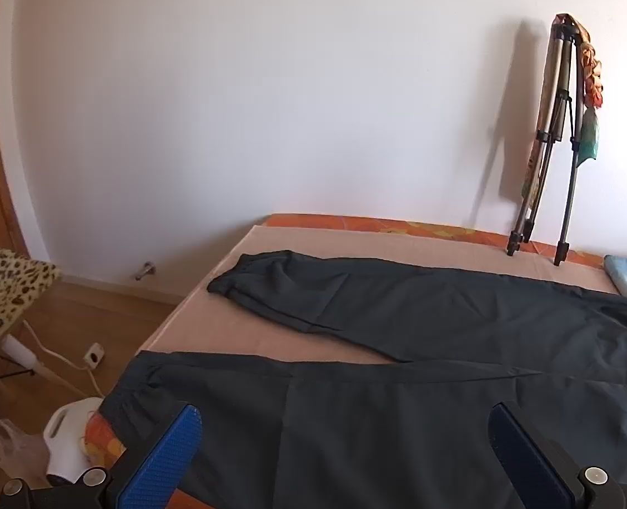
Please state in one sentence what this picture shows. The picture shows a pair of dark trousers spread out on a flat, cloth-covered surface, with the tips of a gripper visible at the bottom of the frame.
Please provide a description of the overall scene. A dark pair of trousers lies spread across a surface covered with a pale pink cloth, beneath which an orange patterned fabric is visible at the edges. A tripod draped with colourful fabric stands at the far right against a plain wall, while a white object, a cable and a leopard-print item appear on the left above a wooden floor. Two gripper fingers with blue inner surfaces extend into the foreground.
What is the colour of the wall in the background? White
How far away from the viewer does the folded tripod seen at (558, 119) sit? 419 mm.
